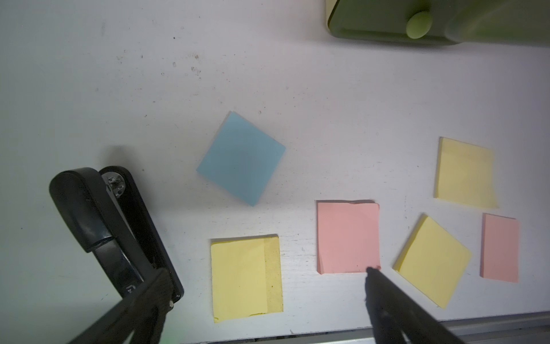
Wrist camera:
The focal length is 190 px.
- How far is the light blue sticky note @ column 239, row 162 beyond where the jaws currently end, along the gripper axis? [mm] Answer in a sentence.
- The fingertips would draw level with the light blue sticky note @ column 239, row 162 after a forward move of 145 mm.
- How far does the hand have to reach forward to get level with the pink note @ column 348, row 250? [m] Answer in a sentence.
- The gripper's remaining advance to be level with the pink note @ column 348, row 250 is 0.101 m.
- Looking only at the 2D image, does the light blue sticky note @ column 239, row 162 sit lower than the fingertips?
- No.
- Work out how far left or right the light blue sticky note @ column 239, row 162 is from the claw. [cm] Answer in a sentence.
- The sideways correction needed to align the end effector with the light blue sticky note @ column 239, row 162 is 3.8 cm to the left.
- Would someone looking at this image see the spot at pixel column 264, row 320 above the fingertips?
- No.
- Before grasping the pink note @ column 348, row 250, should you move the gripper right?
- Yes.
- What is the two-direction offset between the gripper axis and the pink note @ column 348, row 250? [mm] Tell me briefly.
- Shift 91 mm to the right and 95 mm down.
